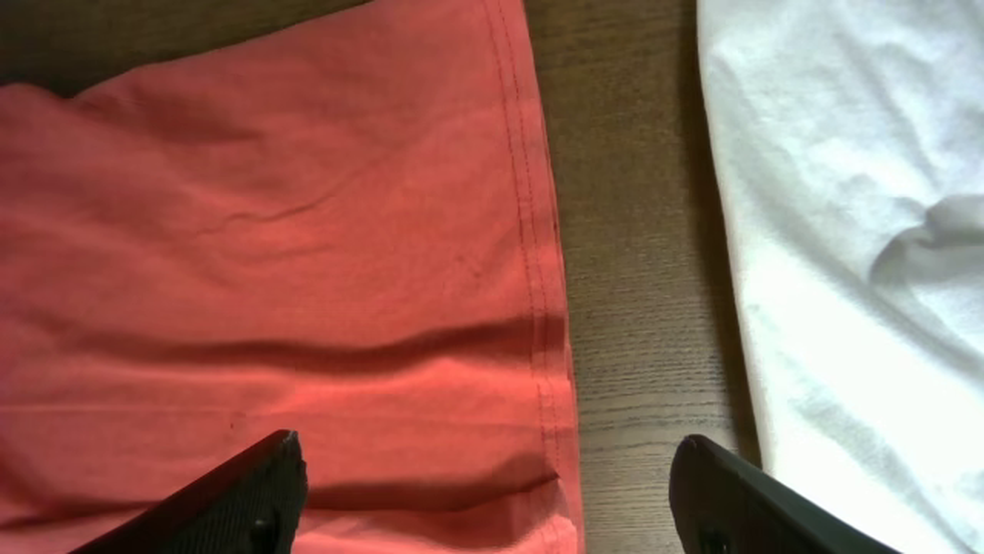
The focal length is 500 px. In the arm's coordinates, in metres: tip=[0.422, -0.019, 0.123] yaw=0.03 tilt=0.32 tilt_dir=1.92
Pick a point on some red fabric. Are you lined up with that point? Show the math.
Red fabric: pixel (282, 268)
Going straight down, the gripper lands at: (519, 318)
Error right in the image ≈ -0.111 m
Error up in the image ≈ 0.020 m
Image right, in the arm's axes = (cos(yaw), sin(yaw)) = (cos(0.03), sin(0.03)) = (1.000, 0.030)
Image up, in the arm's axes = (-sin(yaw), cos(yaw)) = (-0.030, 1.000)
Move = error right · image right + error up · image up = -0.111 · (1.000, 0.030) + 0.020 · (-0.030, 1.000) = (-0.112, 0.017) m
New position = tip + move = (0.422, -0.019) + (-0.112, 0.017) = (0.310, -0.002) m
Distance to move = √((-0.112)² + 0.017²) = 0.113 m
Lined up (within 0.02 m)? 0.113 ≥ 0.02, so no
